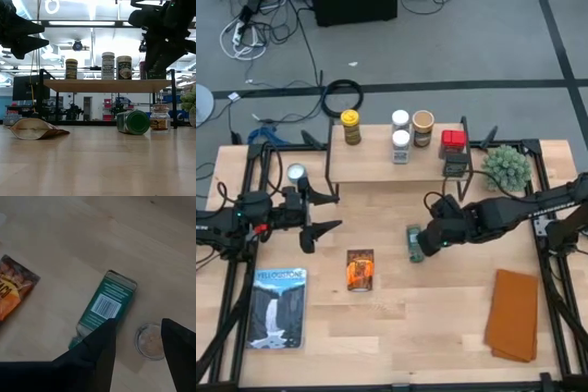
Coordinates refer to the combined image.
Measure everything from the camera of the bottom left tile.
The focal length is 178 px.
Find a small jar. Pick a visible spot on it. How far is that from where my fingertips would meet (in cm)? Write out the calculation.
Where the fingertips would meet: at (139, 325), depth: about 10.9 cm
Small jar: at (151, 341), depth: about 23.2 cm
Ahead = object depth - fingertip depth = 23.2 - 10.9 = 12.3 cm
Right of the fingertips: about 2.7 cm
Down from the fingertips: about 4.2 cm
Straight-line distance = sqrt(ahead^2 + right^2 + down^2) = sqrt(12.3^2 + 2.7^2 + 4.2^2) = 13.3 cm
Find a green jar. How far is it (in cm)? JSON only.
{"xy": [104, 307], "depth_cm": 20.4}
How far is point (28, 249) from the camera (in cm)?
28.5
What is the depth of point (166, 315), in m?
0.236
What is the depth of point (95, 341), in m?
0.073
